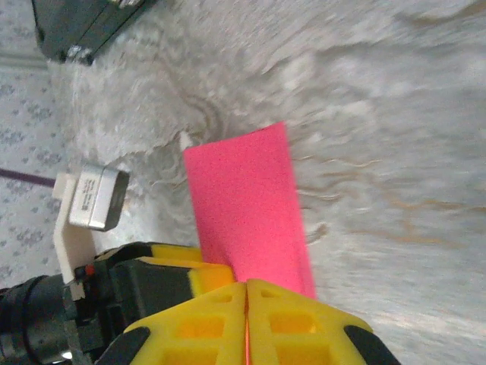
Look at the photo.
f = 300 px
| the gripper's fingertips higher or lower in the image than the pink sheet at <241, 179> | lower |
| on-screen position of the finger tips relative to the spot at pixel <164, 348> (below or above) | above |
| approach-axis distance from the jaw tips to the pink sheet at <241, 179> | 11.7 cm |
